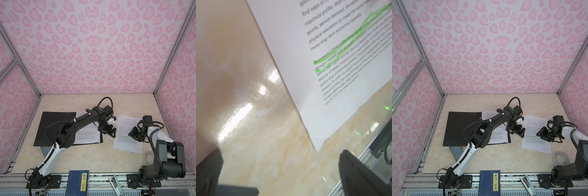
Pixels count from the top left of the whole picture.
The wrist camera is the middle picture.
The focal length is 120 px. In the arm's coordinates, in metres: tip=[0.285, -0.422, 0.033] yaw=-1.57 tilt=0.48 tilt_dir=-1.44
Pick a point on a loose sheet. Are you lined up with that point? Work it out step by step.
Loose sheet: pixel (347, 52)
Where the gripper would land: (266, 136)
Gap right in the image: about 0.089 m
Gap up in the image: about 0.064 m
Image right, in the arm's axes = (cos(yaw), sin(yaw)) = (cos(-1.57), sin(-1.57)) = (0.001, -1.000)
Image up, in the arm's axes = (-sin(yaw), cos(yaw)) = (1.000, 0.001)
Move = gap right * image right + gap up * image up = 0.089 * (0.001, -1.000) + 0.064 * (1.000, 0.001) = (0.064, -0.089) m
New position = tip + move = (0.285, -0.422) + (0.064, -0.089) = (0.349, -0.511) m
Distance to move = sqrt(0.064^2 + (-0.089)^2) = 0.110 m
Lined up (within 0.02 m)? 0.110 >= 0.02, so no
